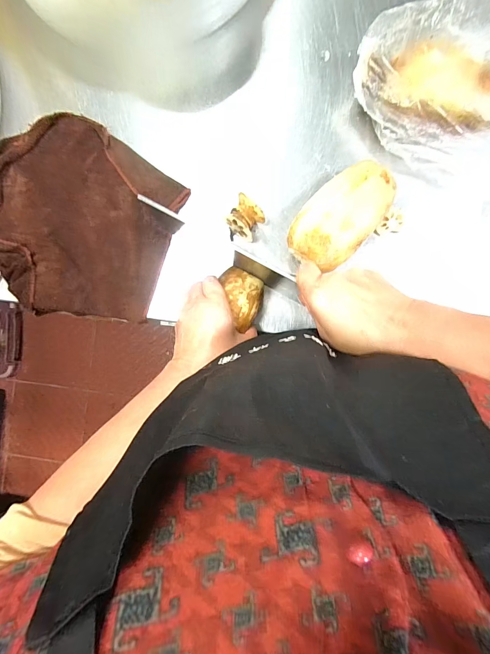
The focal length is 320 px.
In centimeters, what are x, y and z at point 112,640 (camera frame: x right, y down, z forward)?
(-5.0, 11.7, 11.8)

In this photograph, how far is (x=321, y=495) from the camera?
148mm

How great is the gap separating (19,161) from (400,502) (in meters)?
0.550

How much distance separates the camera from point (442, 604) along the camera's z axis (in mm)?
109

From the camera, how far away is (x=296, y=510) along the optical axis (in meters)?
0.143

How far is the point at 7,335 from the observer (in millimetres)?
1159

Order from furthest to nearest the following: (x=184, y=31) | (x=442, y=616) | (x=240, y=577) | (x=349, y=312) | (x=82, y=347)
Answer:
(x=82, y=347) → (x=184, y=31) → (x=349, y=312) → (x=240, y=577) → (x=442, y=616)

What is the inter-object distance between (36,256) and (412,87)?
0.495 meters

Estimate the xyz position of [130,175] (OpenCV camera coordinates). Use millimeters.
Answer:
(-150, -198, 412)

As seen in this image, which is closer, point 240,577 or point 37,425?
point 240,577

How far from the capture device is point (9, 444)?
1.227 m

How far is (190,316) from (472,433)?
0.836 ft

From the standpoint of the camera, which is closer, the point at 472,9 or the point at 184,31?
the point at 472,9

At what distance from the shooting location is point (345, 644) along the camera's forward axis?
0.339 ft

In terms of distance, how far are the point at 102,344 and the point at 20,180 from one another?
915 millimetres

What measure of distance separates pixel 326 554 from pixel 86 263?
1.381 ft

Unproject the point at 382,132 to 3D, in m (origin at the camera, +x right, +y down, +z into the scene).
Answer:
(0.166, -0.234, 0.381)

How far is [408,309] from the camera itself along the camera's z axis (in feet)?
0.827

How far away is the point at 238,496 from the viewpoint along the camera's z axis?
0.498 feet

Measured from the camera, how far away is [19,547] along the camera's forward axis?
23.0cm

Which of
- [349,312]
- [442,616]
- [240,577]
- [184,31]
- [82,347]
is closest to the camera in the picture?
[442,616]

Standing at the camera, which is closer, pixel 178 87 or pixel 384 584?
pixel 384 584

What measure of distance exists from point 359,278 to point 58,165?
414mm
